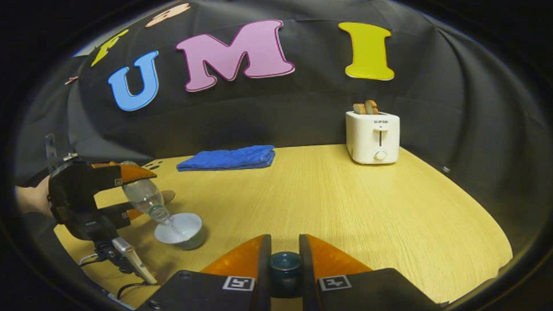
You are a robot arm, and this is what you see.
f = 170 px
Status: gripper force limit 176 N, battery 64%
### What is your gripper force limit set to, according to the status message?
My gripper force limit is set to 176 N.

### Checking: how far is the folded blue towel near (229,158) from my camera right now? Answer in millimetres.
~554mm

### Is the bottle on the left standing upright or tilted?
Tilted over the bowl

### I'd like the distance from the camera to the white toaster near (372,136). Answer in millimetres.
~379mm

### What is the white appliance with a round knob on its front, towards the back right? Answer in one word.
Toaster

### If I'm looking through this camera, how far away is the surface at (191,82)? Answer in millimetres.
~484mm

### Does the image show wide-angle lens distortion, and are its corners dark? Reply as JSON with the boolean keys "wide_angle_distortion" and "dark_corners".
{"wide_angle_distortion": true, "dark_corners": true}

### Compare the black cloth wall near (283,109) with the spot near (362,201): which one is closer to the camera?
the spot near (362,201)

